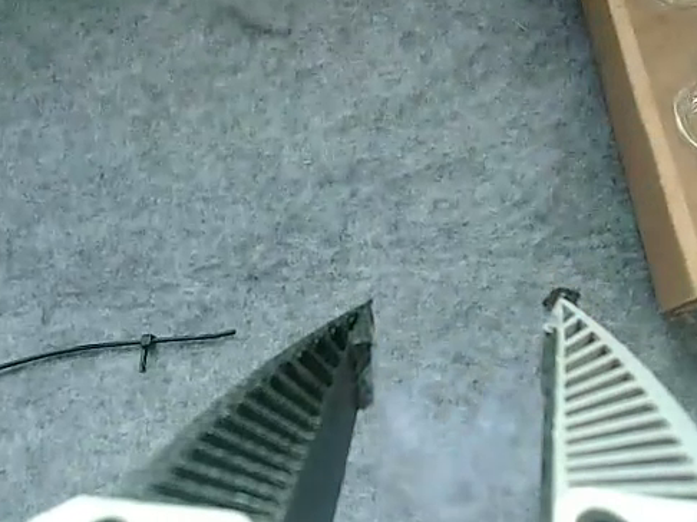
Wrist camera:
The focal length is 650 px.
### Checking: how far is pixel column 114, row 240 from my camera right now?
Around 10.5 inches.

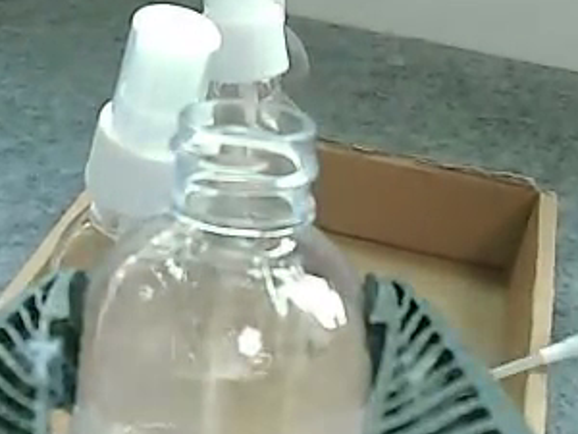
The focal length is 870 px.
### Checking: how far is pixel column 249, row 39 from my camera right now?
Around 8.7 inches.

